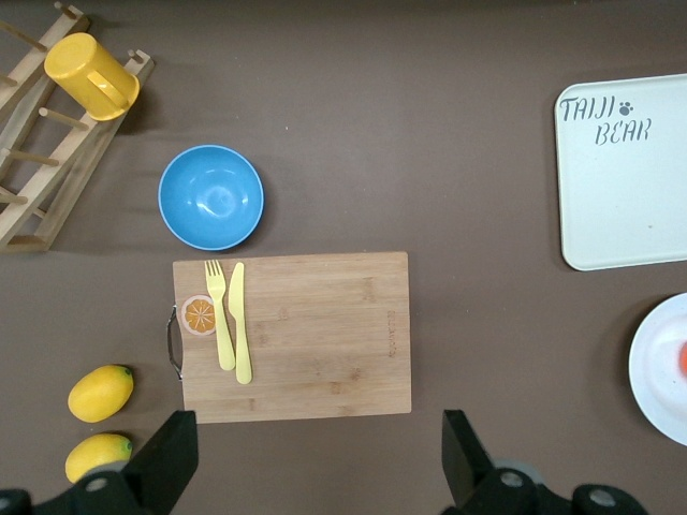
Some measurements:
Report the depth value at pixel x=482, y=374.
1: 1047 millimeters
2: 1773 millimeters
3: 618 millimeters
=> 3
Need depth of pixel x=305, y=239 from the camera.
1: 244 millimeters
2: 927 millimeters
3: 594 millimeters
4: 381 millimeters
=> 3
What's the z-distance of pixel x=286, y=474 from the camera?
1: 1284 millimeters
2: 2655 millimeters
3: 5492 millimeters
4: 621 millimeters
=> 4
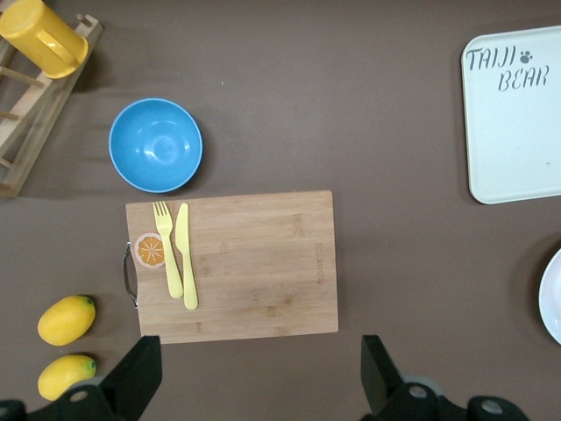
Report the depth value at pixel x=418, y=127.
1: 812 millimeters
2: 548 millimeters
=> 2
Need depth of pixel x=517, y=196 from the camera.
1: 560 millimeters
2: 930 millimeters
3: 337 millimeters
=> 1
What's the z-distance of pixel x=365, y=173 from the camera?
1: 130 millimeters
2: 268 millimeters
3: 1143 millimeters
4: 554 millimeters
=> 4
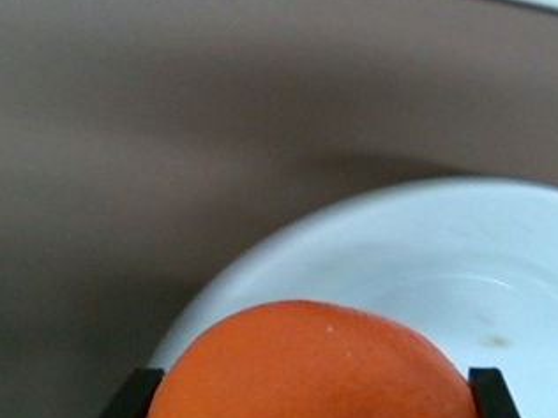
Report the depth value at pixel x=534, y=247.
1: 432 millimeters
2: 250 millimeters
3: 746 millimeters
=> 2
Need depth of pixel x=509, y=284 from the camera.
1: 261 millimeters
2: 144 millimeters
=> 1
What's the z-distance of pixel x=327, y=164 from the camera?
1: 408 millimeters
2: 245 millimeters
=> 2
